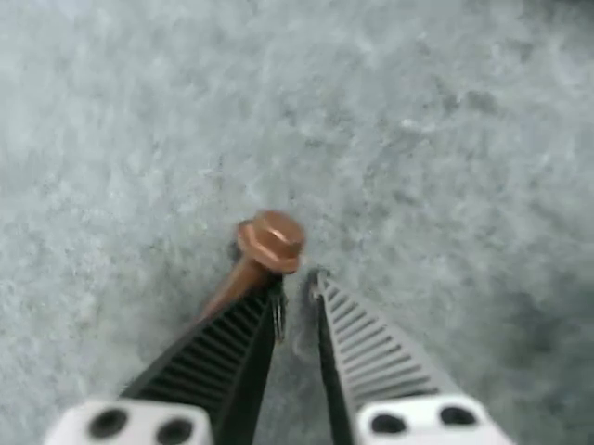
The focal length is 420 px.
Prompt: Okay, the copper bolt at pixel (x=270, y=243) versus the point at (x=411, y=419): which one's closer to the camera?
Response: point at (x=411, y=419)

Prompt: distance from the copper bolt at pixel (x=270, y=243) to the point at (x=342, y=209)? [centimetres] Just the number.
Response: 2.3

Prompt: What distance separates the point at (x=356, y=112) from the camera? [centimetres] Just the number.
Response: 11.1

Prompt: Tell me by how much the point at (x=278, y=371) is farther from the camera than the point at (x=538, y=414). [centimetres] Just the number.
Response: 2.5

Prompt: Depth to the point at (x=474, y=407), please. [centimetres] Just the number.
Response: 7.4

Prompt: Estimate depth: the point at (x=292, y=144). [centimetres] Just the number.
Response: 11.8

